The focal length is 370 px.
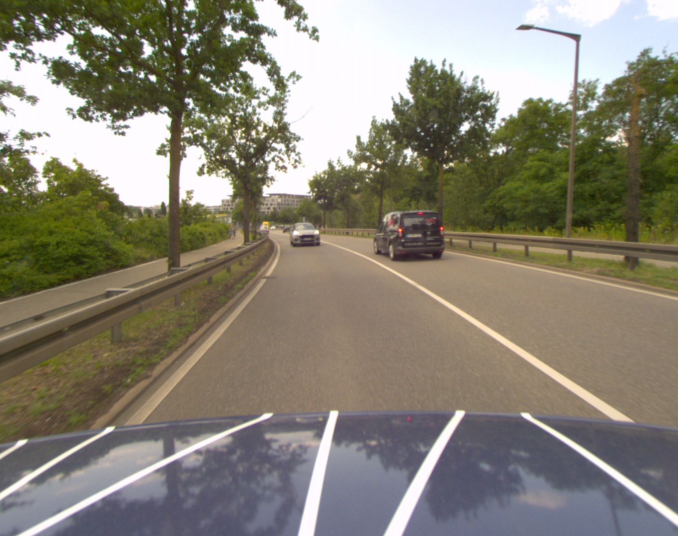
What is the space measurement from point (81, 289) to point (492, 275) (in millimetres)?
10438

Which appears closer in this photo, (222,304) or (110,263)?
(222,304)

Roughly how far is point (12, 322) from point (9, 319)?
0.27m

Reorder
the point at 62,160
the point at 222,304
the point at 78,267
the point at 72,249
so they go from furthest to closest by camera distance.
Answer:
the point at 62,160
the point at 78,267
the point at 72,249
the point at 222,304

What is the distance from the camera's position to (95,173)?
46.4ft

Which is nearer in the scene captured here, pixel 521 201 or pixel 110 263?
pixel 110 263

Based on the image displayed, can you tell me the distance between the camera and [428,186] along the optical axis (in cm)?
5547

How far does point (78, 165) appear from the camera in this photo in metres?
13.9

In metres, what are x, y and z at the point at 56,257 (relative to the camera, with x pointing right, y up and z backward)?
(-6.66, 0.27, -8.74)

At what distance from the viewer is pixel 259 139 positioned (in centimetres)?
2008

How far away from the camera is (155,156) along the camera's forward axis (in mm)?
16625

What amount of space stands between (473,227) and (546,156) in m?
8.31

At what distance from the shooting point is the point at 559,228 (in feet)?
80.5

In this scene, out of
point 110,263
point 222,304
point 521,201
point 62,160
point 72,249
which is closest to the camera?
point 222,304

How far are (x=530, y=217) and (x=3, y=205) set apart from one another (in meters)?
27.3

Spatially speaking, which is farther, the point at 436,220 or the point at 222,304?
the point at 436,220

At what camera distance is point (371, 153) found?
3096cm

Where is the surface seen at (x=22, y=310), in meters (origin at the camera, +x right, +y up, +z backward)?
(-5.96, -0.77, -7.10)

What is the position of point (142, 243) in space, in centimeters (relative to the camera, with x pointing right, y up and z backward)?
(-741, 97, -1397)

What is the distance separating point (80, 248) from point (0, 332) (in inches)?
182

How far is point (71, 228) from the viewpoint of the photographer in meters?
10.0

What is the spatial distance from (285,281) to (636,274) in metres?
8.29

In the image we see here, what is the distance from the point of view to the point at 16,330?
5891 mm
